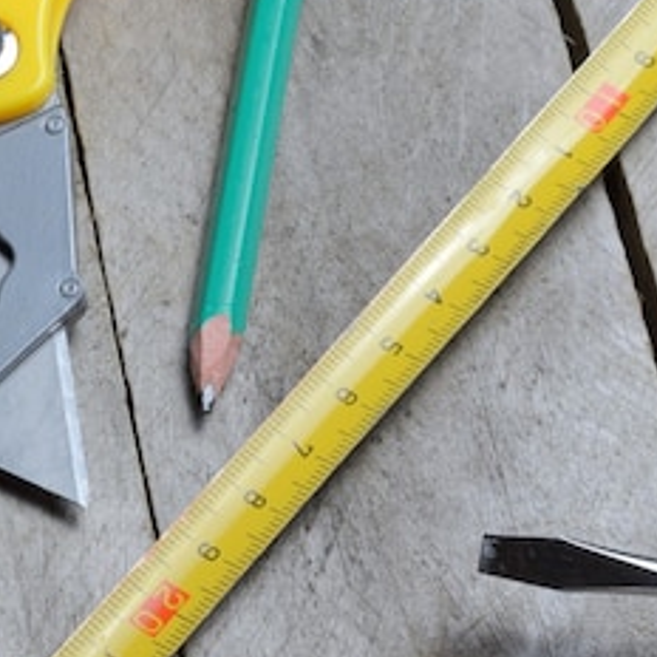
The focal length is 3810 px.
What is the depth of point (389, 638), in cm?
59.0
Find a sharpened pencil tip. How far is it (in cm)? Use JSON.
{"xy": [213, 358], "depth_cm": 60.7}
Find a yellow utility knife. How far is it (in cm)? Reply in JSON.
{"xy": [4, 29], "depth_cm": 62.7}
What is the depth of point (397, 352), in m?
0.604
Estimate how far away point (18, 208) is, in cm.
61.9
